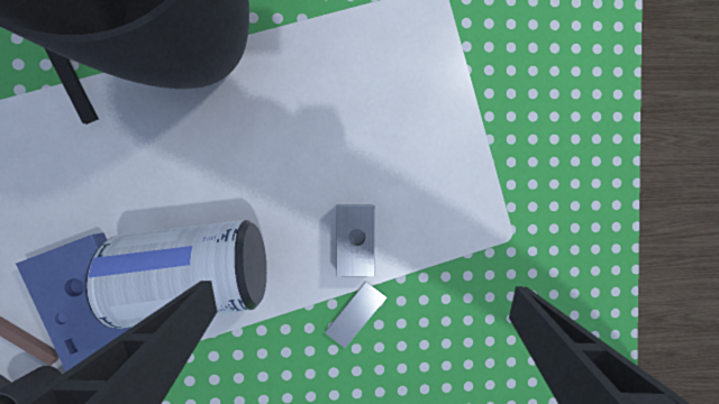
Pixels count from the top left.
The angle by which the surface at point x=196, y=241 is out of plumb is 43 deg.
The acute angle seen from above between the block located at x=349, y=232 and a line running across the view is 90 deg.
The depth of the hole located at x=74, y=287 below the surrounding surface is 6 millimetres.
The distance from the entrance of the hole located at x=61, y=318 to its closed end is 3 millimetres.
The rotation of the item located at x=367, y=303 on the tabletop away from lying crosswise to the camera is 51 deg.
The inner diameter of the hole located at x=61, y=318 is 11 millimetres.
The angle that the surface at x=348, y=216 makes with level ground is 0 deg.
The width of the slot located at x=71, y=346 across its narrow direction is 7 millimetres.
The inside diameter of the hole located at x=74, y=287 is 16 millimetres.
